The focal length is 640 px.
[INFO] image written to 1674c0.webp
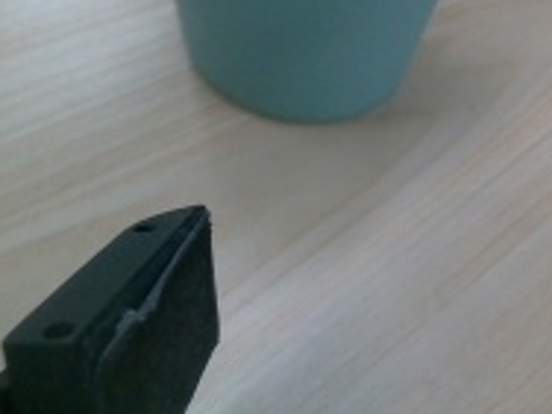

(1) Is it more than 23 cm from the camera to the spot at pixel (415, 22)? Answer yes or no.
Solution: no
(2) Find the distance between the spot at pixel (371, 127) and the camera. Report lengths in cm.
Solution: about 18.8 cm
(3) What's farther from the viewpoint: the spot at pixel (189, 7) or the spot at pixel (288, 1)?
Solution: the spot at pixel (189, 7)
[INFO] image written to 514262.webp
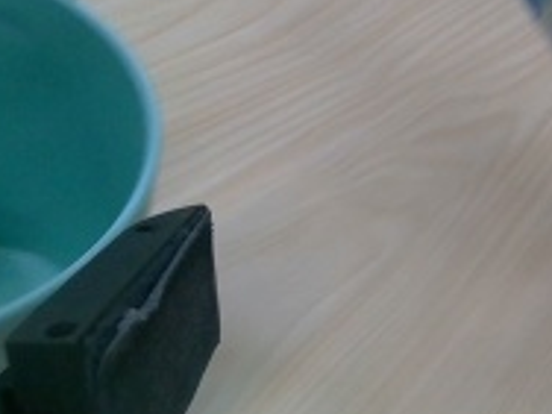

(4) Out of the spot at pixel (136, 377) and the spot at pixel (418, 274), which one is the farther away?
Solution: the spot at pixel (418, 274)
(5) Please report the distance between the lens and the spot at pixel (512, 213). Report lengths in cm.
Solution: about 27.6 cm
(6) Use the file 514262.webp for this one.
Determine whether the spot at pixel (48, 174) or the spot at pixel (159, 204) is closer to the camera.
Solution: the spot at pixel (48, 174)
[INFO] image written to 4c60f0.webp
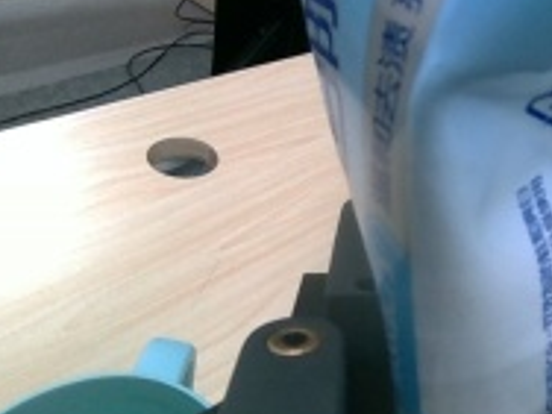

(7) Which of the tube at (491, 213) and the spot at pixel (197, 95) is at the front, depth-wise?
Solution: the tube at (491, 213)
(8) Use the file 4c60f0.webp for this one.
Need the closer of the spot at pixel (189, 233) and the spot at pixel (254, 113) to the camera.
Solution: the spot at pixel (189, 233)
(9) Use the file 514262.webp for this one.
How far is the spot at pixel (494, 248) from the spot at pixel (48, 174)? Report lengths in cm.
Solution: about 17.4 cm
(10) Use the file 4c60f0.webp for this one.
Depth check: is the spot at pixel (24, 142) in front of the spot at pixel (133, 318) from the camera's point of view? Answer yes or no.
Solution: no
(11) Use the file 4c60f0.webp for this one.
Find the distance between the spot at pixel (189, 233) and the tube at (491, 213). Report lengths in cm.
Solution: about 37.0 cm
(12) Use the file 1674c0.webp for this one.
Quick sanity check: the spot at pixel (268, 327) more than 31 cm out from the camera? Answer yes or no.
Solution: no
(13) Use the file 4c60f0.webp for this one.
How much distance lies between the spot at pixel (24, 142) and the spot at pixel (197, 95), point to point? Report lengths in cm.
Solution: about 14.0 cm
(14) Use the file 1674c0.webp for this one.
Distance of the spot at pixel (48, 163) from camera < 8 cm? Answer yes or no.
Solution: no
